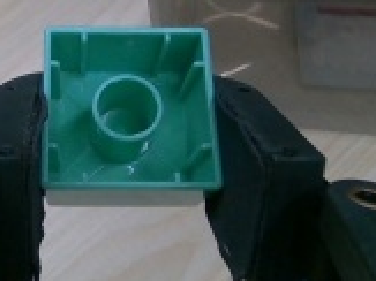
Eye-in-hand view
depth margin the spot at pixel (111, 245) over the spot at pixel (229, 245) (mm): 146
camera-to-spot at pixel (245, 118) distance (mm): 91
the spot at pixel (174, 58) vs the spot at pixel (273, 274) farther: spot at pixel (174, 58)
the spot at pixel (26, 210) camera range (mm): 75
